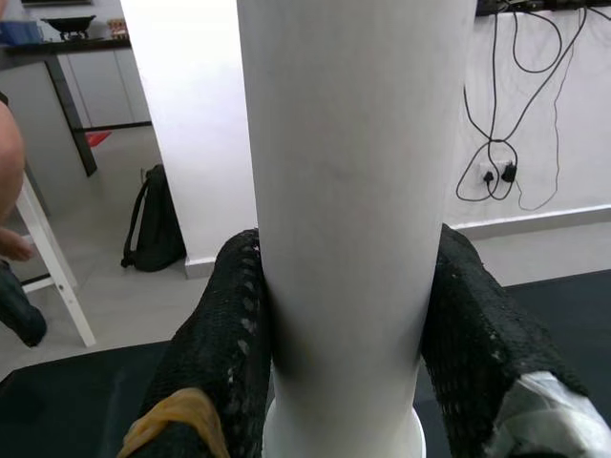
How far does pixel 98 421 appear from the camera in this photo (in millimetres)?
206

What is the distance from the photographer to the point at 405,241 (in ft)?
0.201

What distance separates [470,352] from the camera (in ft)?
0.198

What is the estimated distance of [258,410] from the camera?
2.51 inches

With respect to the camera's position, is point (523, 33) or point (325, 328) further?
point (523, 33)

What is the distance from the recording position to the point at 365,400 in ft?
0.252

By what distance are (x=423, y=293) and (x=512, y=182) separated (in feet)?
5.038

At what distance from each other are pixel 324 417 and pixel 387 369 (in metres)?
0.018

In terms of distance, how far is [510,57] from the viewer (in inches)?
46.46

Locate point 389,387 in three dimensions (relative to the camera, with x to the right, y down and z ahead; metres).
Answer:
(0.017, 0.032, 0.077)

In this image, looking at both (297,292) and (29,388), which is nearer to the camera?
(297,292)

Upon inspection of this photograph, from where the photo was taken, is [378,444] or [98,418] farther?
[98,418]

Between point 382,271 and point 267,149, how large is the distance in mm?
27

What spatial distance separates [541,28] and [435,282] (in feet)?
4.619

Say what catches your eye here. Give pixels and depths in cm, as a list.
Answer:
- leg [353,191]: 5.7 cm

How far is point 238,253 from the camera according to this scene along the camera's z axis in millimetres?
79

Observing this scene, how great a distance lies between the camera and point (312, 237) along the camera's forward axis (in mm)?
61

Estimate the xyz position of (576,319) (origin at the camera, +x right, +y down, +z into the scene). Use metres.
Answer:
(0.182, 0.062, 0.259)
